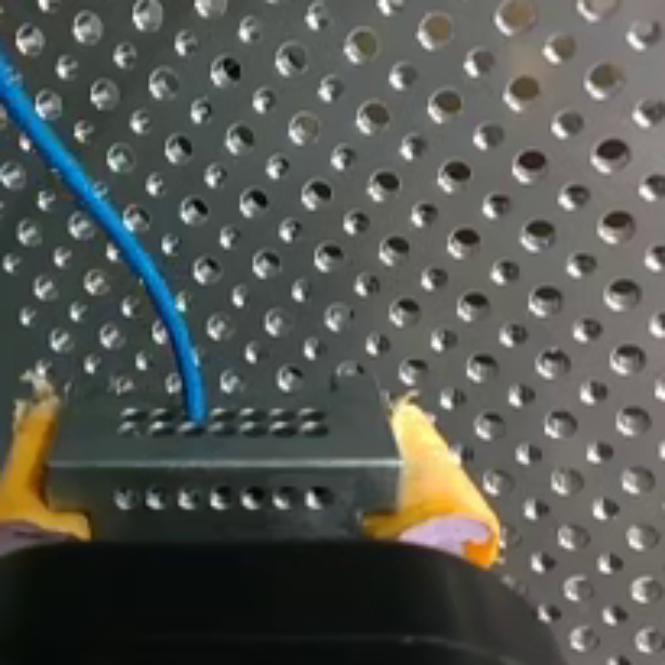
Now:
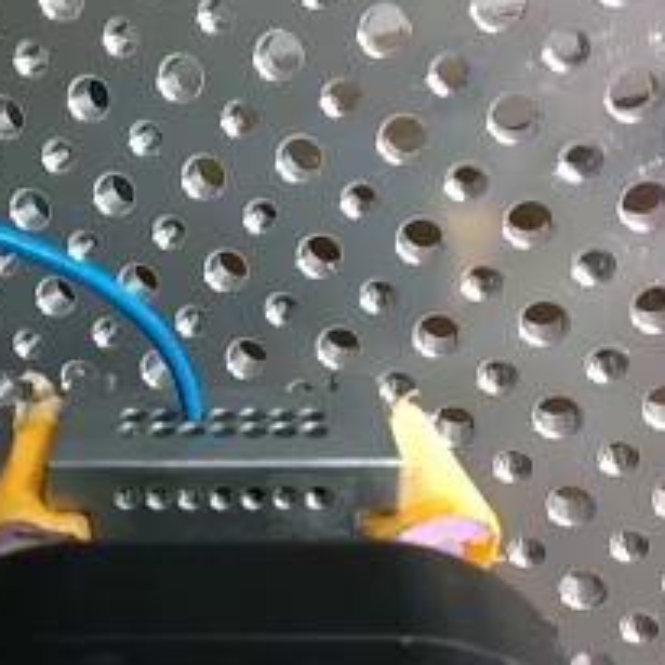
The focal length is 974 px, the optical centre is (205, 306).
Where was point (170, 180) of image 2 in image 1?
[428, 177]
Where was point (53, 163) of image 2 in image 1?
[338, 162]
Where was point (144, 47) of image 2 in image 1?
[420, 83]
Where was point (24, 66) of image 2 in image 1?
[324, 93]
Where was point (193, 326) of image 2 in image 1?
[432, 281]
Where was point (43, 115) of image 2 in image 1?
[336, 128]
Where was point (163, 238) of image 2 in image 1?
[417, 218]
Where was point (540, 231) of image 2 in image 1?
out of view
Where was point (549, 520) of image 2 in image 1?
out of view
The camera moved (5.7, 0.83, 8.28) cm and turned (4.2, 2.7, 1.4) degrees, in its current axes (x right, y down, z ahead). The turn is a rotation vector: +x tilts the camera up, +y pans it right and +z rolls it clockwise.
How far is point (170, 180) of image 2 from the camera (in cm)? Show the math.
Match in image 1: (428, 177)
Lens distortion: small
Without the rotation = (428, 177) rotated by (-4.2, -2.7, -1.4) degrees = (376, 245)
Parallax in x = 376 - 170 = 206 px
Pixels from centre = 376 - 205 = 171 px
Depth = (focal length * move right - pixels from centre * move ahead) / parallax = (974 * 5.7 - 171 * 8.28) / 206 = (5551.8 - 1415.88) / 206 = 4135.92 / 206 = 20.1 cm
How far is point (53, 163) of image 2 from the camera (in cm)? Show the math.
Match in image 1: (338, 162)
Lens distortion: small
Without the rotation = (338, 162) rotated by (-4.2, -2.7, -1.4) degrees = (288, 232)
Parallax in x = 288 - 53 = 235 px
Pixels from centre = 288 - 205 = 83 px
Depth = (focal length * move right - pixels from centre * move ahead) / parallax = (974 * 5.7 - 83 * 8.28) / 235 = (5551.8 - 687.24) / 235 = 4864.56 / 235 = 20.7 cm
